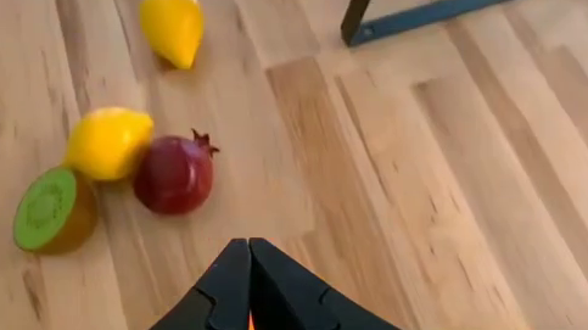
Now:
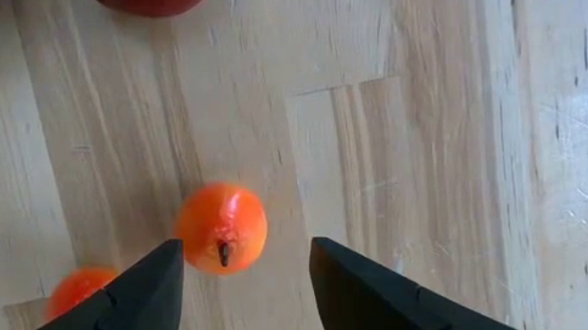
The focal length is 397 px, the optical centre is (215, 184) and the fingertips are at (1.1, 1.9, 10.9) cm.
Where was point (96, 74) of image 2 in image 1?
[148, 249]
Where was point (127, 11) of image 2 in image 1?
[163, 213]
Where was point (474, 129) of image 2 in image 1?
[379, 257]
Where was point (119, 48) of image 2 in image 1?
[161, 233]
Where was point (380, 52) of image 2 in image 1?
[310, 217]
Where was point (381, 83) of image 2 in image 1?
[314, 235]
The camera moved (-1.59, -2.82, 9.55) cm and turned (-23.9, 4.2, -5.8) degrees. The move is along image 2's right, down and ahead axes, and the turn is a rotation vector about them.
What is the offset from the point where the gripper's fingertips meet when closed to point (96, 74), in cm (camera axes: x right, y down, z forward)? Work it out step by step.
Same point in image 1: (148, 249)
Lens distortion: small
Corrected for the turn = (148, 249) rotated by (23.9, -4.2, 5.8) degrees = (117, 71)
Shift in x = 117 - 96 = 21 px
Pixels from centre = 117 - 215 = -98 px
Depth = (focal length * move right - pixels from centre * move ahead) / shift = (397 * (-1.59) - (-98) * 9.55) / 21 = (-631.23 - (-935.9)) / 21 = 304.67 / 21 = 14.5 cm
Right of the camera = (x - centre x) * depth / focal length = (96 - 215) * 14.5 / 397 = -4.3 cm
Down from the camera = (y - centre y) * depth / focal length = (74 - 184) * 14.5 / 397 = -4.0 cm
Offset = (right, down, depth) - fingertips = (-4.3, -4.0, 14.5) - (1.1, 1.9, 10.9) = (-5.4, -5.9, 3.6) cm
Would closing now pinch that exact spot? no
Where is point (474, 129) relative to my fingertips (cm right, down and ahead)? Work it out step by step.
Same point in image 1: (379, 257)
Lens distortion: small
Corrected for the turn = (379, 257) rotated by (23.9, -4.2, 5.8) degrees = (346, 104)
Shift in x = 346 - 474 = -128 px
Pixels from centre = 346 - 215 = 131 px
Depth = (focal length * move right - pixels from centre * move ahead) / shift = (397 * (-1.59) - 131 * 9.55) / (-128) = (-631.23 - 1251.05) / (-128) = -1882.28 / (-128) = 14.7 cm
Right of the camera = (x - centre x) * depth / focal length = (474 - 215) * 14.7 / 397 = 9.6 cm
Down from the camera = (y - centre y) * depth / focal length = (129 - 184) * 14.7 / 397 = -2.0 cm
Offset = (right, down, depth) - fingertips = (9.6, -2.0, 14.7) - (1.1, 1.9, 10.9) = (8.5, -3.9, 3.8) cm
Would closing now pinch that exact spot? no
